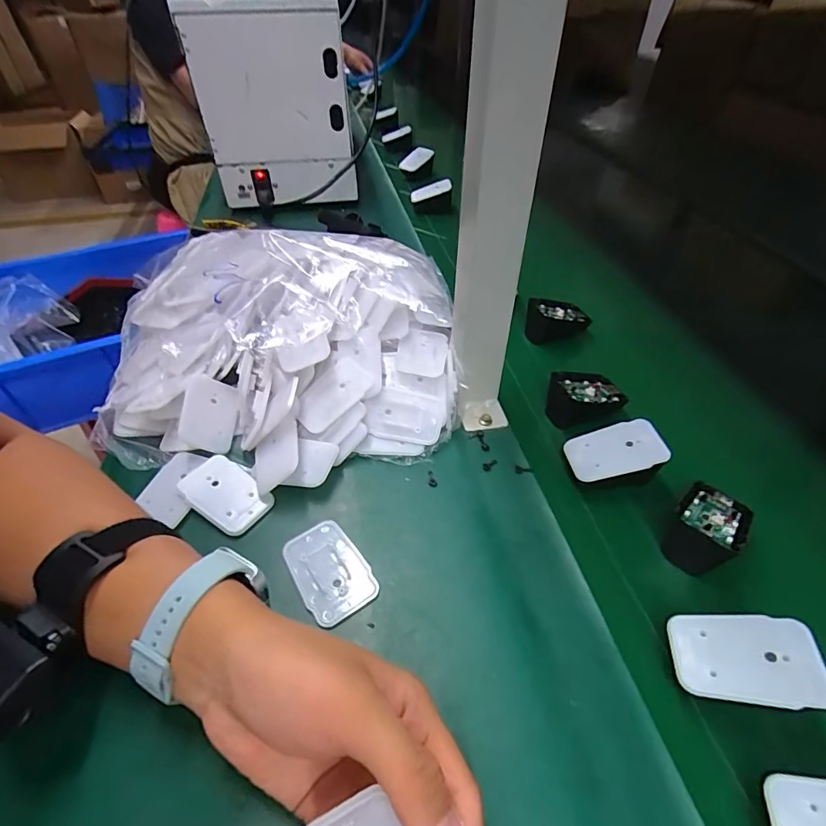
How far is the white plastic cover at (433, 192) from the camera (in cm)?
75.9
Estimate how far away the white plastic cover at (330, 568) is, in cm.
30.5
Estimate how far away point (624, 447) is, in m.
0.35
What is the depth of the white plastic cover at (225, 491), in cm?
34.5
